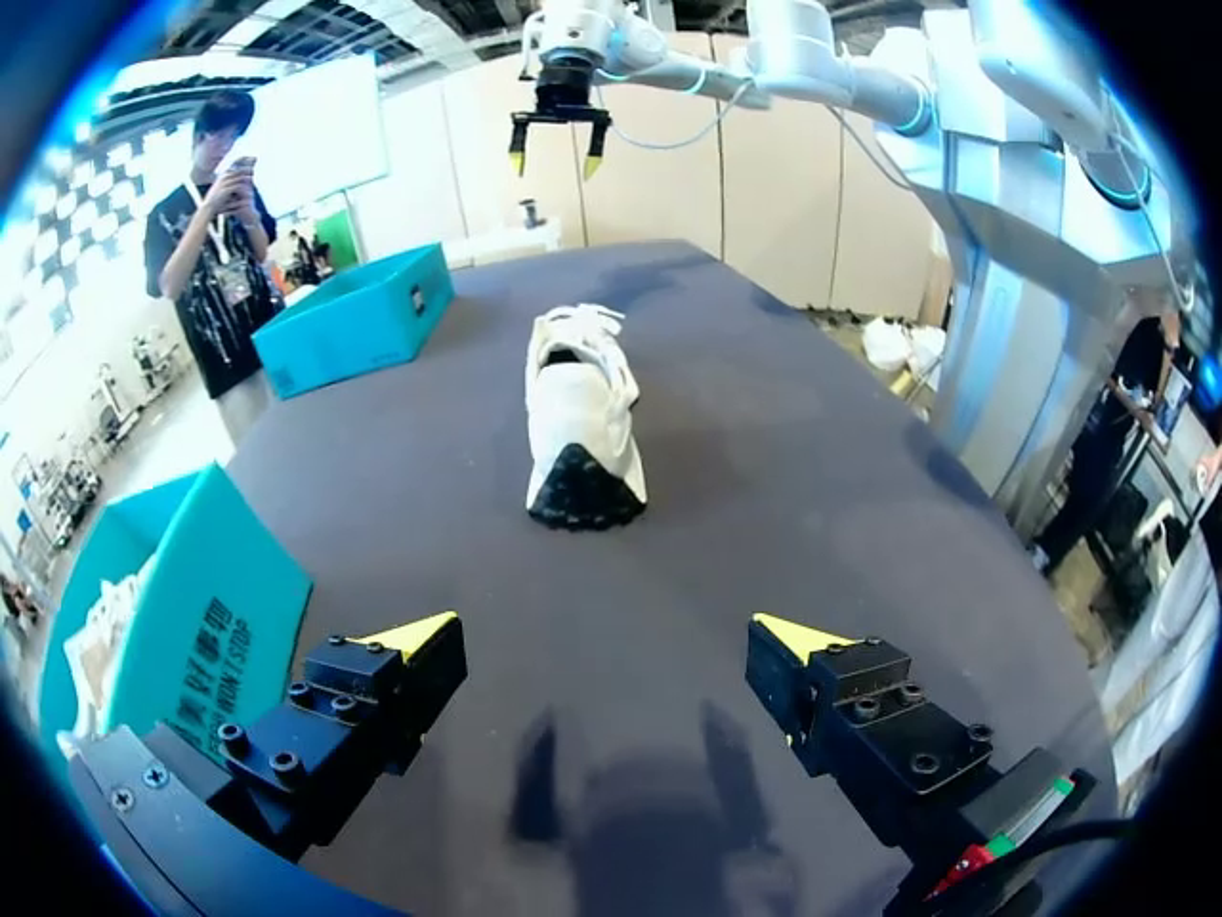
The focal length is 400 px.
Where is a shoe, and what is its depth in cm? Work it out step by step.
Position in the image: (587, 476)
Endpoints: (529, 417), (631, 417)
Size in the image = 631 - 529 = 102 px
Real size ≈ 6.8 cm
Distance = focal length * real size / size in the image = 400 * 6.8 / 102 = 26.7 cm
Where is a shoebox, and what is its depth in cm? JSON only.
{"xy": [371, 316], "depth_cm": 50.9}
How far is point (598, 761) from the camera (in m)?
0.17
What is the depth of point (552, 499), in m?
0.28
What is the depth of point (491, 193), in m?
1.95
